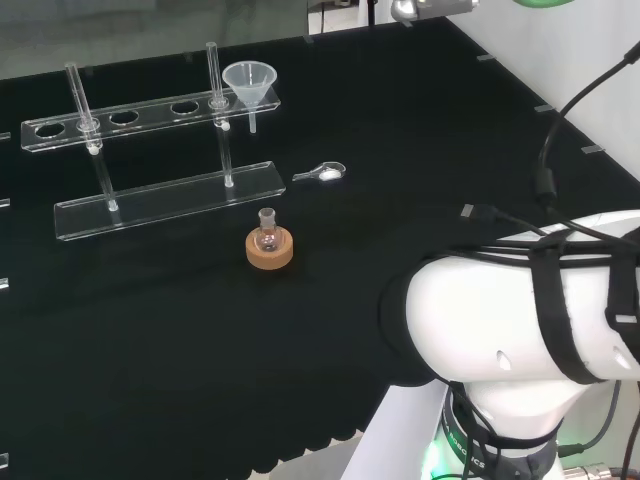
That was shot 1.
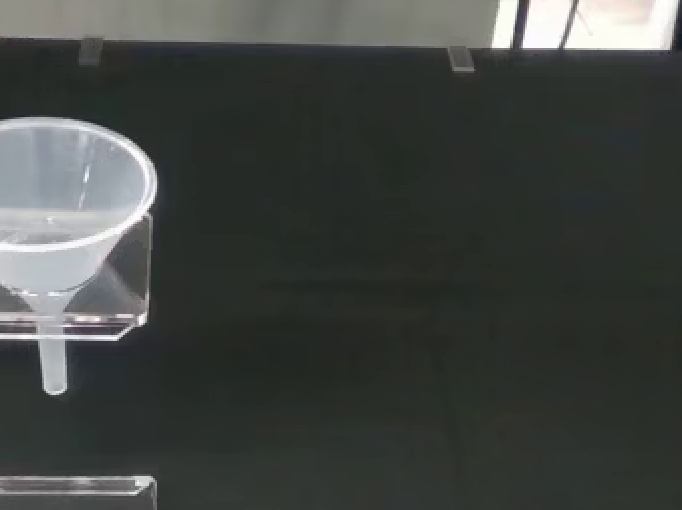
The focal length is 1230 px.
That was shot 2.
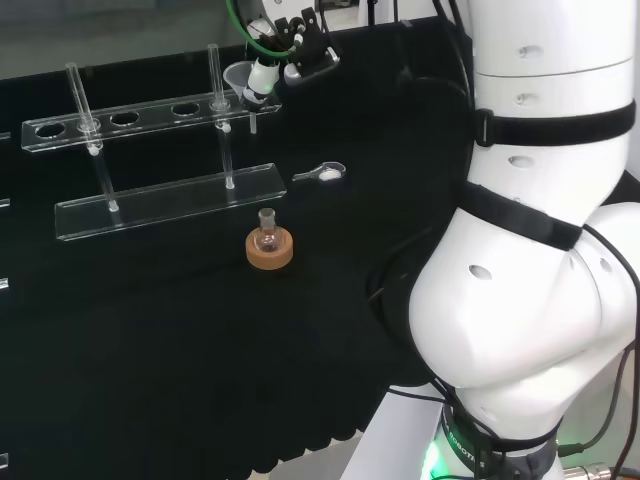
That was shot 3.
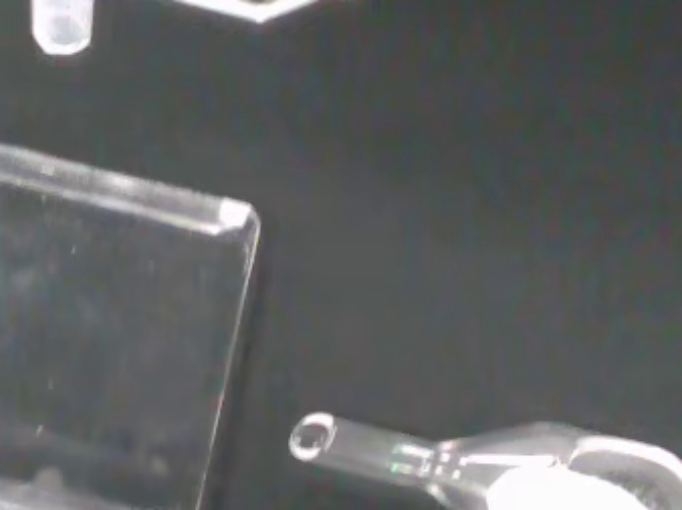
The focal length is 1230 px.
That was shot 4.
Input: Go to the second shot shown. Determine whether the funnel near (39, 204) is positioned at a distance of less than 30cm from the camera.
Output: no
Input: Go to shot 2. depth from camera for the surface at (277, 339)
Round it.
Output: Estimated at 75cm.
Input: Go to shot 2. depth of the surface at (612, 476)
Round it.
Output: Depth: 69cm.
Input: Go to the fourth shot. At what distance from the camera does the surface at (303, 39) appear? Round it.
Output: It's 38cm away.
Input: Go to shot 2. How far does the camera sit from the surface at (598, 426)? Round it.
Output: Roughly 72cm from the viewpoint.
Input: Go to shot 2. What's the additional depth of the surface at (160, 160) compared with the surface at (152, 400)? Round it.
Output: It's 20cm farther away.
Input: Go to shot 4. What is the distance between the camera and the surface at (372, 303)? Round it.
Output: Looks like 34cm.
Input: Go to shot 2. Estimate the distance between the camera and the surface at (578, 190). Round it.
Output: 92cm from the camera.
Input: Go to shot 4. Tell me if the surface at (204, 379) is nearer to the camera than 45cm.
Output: yes
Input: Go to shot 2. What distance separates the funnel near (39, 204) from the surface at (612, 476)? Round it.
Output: About 36cm, straight-line.
